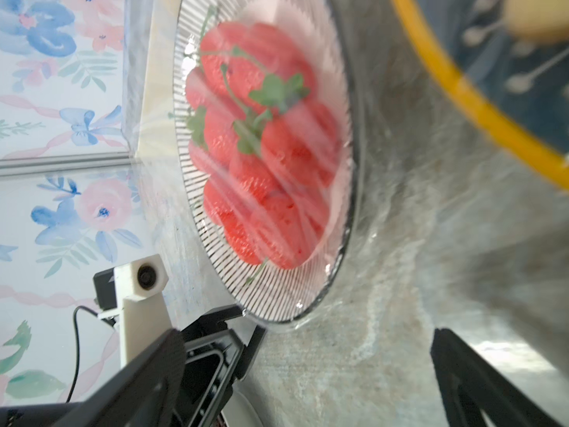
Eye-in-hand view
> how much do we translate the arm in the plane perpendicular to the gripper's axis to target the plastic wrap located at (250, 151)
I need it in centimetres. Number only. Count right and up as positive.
-3.5, +4.5
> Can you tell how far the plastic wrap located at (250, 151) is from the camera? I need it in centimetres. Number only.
13.9
